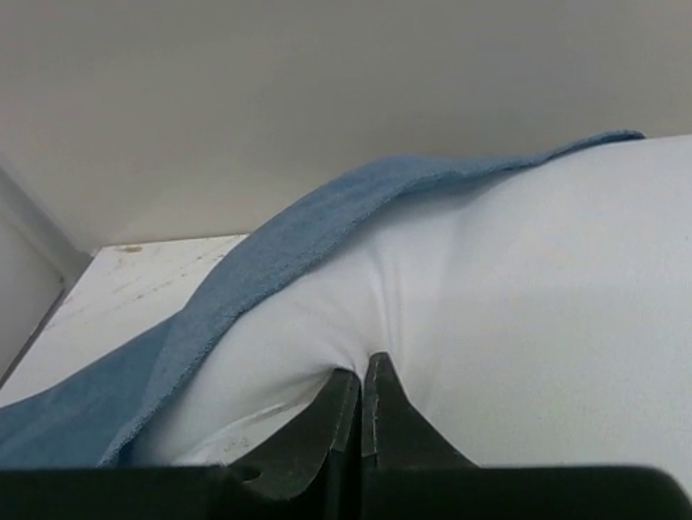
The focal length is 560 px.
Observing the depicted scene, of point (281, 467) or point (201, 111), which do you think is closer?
point (281, 467)

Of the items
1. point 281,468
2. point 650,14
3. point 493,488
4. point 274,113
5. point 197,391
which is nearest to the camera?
point 493,488

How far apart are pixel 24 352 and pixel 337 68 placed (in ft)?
1.59

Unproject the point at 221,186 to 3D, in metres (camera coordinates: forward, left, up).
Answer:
(0.580, 0.126, 0.074)

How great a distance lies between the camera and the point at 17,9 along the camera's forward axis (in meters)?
0.49

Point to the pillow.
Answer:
[611,290]

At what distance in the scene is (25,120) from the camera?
59.0 centimetres

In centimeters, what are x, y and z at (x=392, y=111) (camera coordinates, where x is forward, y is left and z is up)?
(45.5, -3.8, 11.9)

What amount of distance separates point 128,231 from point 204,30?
1.027 feet

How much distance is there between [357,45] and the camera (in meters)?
0.42

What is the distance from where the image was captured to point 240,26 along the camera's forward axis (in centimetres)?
43.8

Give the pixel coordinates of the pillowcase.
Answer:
(218,318)

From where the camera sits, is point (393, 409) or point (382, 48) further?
point (382, 48)

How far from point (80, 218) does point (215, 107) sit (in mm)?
291

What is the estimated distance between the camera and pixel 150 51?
0.48 metres

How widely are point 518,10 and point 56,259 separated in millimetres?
654

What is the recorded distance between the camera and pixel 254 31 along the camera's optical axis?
43.8 cm

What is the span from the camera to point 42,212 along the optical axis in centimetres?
72.6

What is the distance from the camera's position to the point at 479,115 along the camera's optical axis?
0.43m
